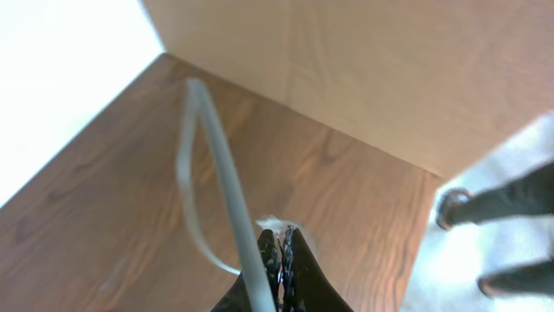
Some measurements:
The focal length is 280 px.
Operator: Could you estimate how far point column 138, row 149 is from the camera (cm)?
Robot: 66.5
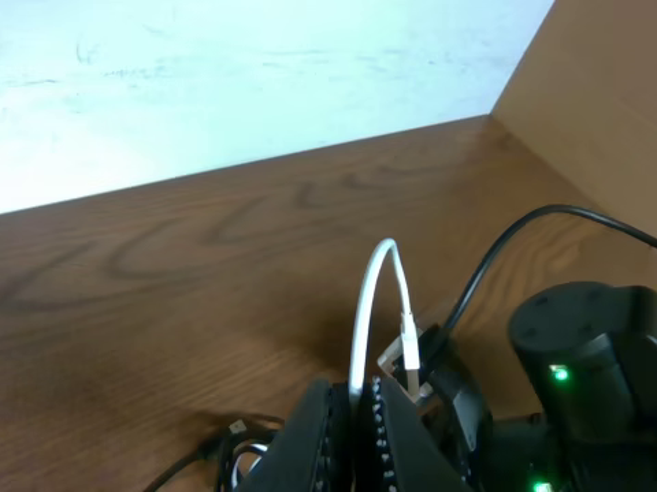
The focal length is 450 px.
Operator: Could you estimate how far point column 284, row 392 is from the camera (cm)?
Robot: 41.3
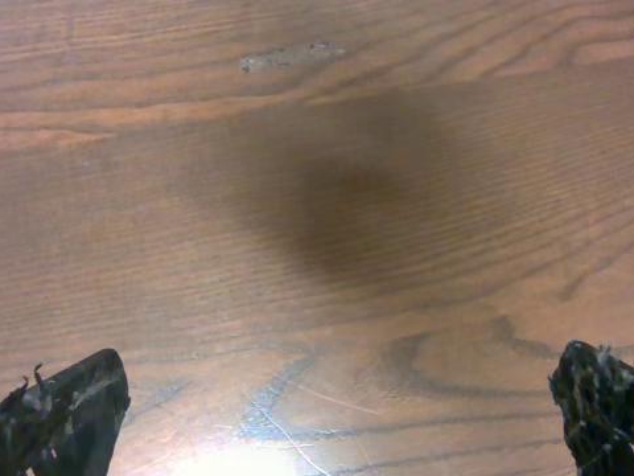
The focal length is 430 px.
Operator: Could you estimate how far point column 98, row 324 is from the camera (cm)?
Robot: 28.2
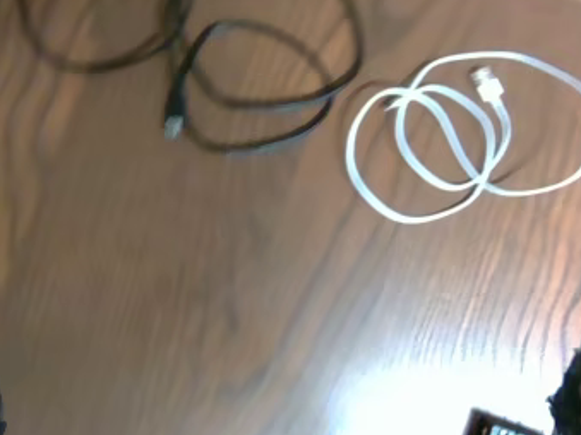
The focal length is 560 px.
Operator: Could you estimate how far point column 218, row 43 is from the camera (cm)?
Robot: 43.9
